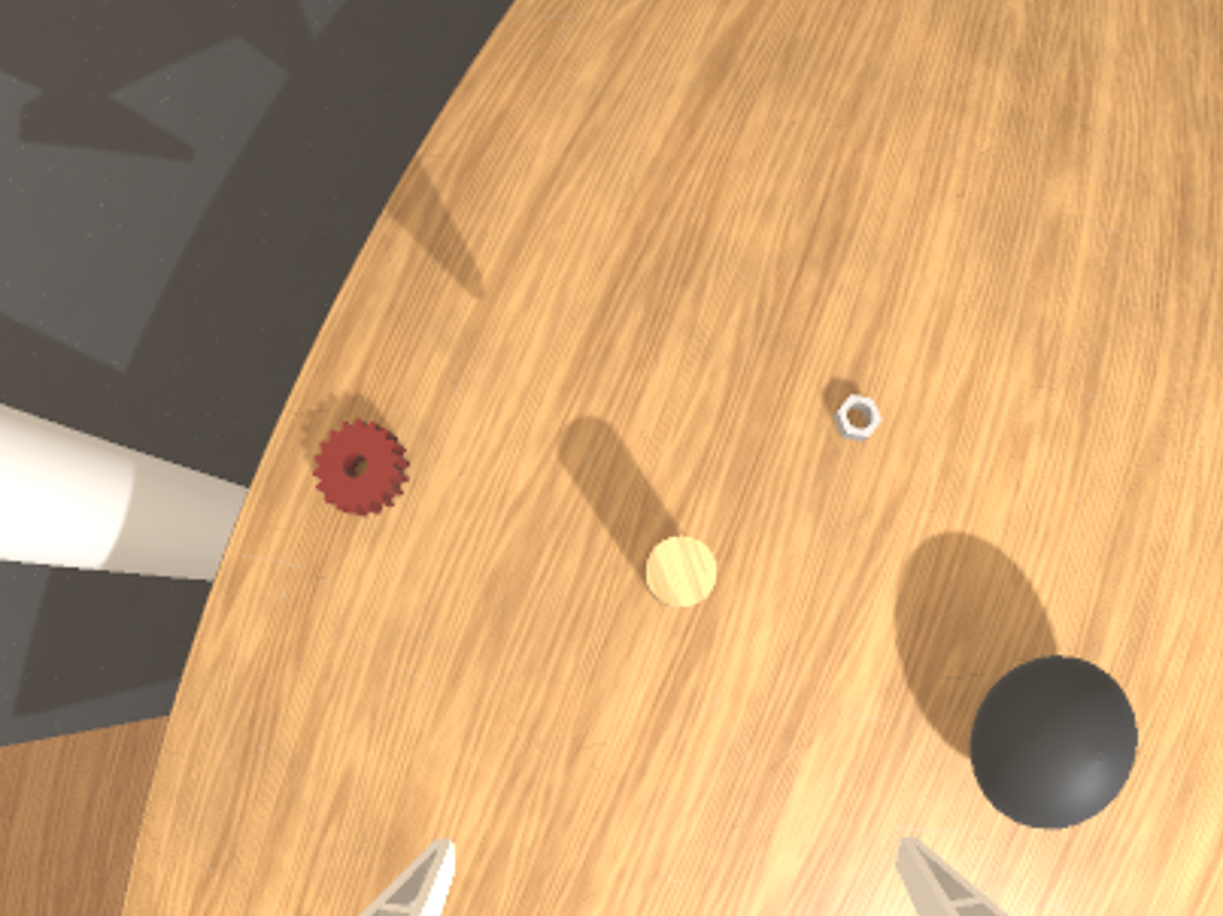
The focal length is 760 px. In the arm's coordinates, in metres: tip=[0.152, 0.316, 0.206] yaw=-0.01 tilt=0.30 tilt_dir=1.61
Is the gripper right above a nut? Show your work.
Nut: pixel (869, 414)
Going straight down, the gripper lands at: (662, 735)
Offset right in the picture ≈ 0.082 m
Offset up in the picture ≈ 0.127 m
Picture right, in the arm's axes = (cos(yaw), sin(yaw)) = (cos(-0.01), sin(-0.01)) = (1.000, -0.010)
Picture up, in the arm's axes = (-sin(yaw), cos(yaw)) = (0.010, 1.000)
Move = offset right · picture right + offset up · picture up = 0.082 · (1.000, -0.010) + 0.127 · (0.010, 1.000) = (0.083, 0.126) m
Target = tip + move = (0.152, 0.316) + (0.083, 0.126) = (0.235, 0.442) m
Distance to move = √(0.083² + 0.126²) = 0.151 m
Lined up (within 0.02 m)? 0.151 ≥ 0.02, so no
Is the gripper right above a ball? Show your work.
Ball: pixel (1054, 741)
Going straight down, the gripper lands at: (662, 735)
Offset right in the picture ≈ 0.132 m
Offset up in the picture ≈ 0.002 m
Picture right, in the arm's axes = (cos(yaw), sin(yaw)) = (cos(-0.01), sin(-0.01)) = (1.000, -0.010)
Picture up, in the arm's axes = (-sin(yaw), cos(yaw)) = (0.010, 1.000)
Move = offset right · picture right + offset up · picture up = 0.132 · (1.000, -0.010) + 0.002 · (0.010, 1.000) = (0.132, 0.001) m
Target = tip + move = (0.152, 0.316) + (0.132, 0.001) = (0.284, 0.317) m
Distance to move = √(0.132² + 0.001²) = 0.132 m
Lined up (within 0.02 m)? 0.132 ≥ 0.02, so no
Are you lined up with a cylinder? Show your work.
Cylinder: pixel (681, 571)
Going straight down, the gripper lands at: (662, 735)
Offset right in the picture ≈ 0.004 m
Offset up in the picture ≈ 0.061 m
Picture right, in the arm's axes = (cos(yaw), sin(yaw)) = (cos(-0.01), sin(-0.01)) = (1.000, -0.010)
Picture up, in the arm's axes = (-sin(yaw), cos(yaw)) = (0.010, 1.000)
Move = offset right · picture right + offset up · picture up = 0.004 · (1.000, -0.010) + 0.061 · (0.010, 1.000) = (0.005, 0.061) m
Target = tip + move = (0.152, 0.316) + (0.005, 0.061) = (0.157, 0.377) m
Distance to move = √(0.005² + 0.061²) = 0.061 m
Lined up (within 0.02 m)? 0.061 ≥ 0.02, so no
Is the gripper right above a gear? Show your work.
Gear: pixel (350, 459)
Going straight down, the gripper lands at: (662, 735)
Offset right in the picture ≈ -0.125 m
Offset up in the picture ≈ 0.106 m
Picture right, in the arm's axes = (cos(yaw), sin(yaw)) = (cos(-0.01), sin(-0.01)) = (1.000, -0.010)
Picture up, in the arm's axes = (-sin(yaw), cos(yaw)) = (0.010, 1.000)
Move = offset right · picture right + offset up · picture up = -0.125 · (1.000, -0.010) + 0.106 · (0.010, 1.000) = (-0.124, 0.107) m
Target = tip + move = (0.152, 0.316) + (-0.124, 0.107) = (0.028, 0.423) m
Distance to move = √((-0.124)² + 0.107²) = 0.164 m
Lined up (within 0.02 m)? 0.164 ≥ 0.02, so no
